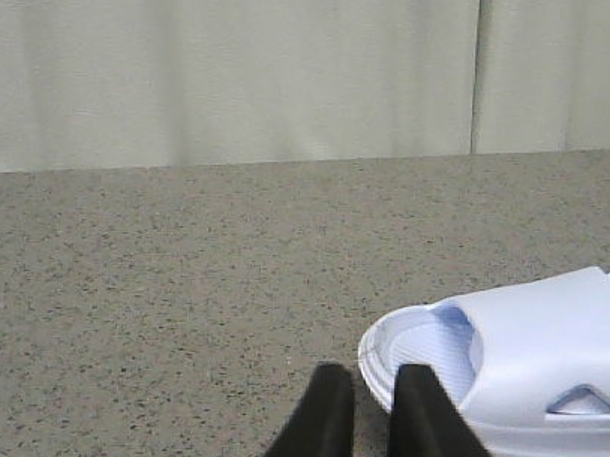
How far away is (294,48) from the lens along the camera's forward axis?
586mm

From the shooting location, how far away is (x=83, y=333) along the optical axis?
0.405 m

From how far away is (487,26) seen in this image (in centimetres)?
59.3

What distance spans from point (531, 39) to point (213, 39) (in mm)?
262

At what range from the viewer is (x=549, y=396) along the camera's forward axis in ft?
0.973

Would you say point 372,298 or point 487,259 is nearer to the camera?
point 372,298

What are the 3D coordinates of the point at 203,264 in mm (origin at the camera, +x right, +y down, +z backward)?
(-63, 22, -471)

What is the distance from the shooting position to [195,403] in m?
0.355

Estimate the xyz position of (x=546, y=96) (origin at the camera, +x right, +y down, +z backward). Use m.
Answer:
(0.213, -0.116, -0.634)

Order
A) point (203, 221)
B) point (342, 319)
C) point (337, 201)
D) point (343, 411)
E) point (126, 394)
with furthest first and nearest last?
1. point (337, 201)
2. point (203, 221)
3. point (342, 319)
4. point (126, 394)
5. point (343, 411)

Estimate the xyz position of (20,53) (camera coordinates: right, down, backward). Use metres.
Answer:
(-0.201, -0.125, -0.549)

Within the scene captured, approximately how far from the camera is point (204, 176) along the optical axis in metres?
0.595

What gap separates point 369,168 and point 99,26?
0.233 meters

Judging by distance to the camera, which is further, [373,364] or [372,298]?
[372,298]

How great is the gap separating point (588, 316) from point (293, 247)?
8.66 inches

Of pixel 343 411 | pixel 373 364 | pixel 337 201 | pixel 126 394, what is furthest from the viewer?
pixel 337 201

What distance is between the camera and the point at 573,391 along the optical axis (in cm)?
30.1

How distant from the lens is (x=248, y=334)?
40.4cm

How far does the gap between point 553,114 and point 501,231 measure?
0.183m

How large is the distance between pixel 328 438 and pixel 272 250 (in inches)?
15.76

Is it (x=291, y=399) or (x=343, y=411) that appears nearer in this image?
(x=343, y=411)

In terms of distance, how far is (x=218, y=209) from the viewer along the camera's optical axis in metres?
0.541

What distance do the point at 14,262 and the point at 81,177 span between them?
13.1cm
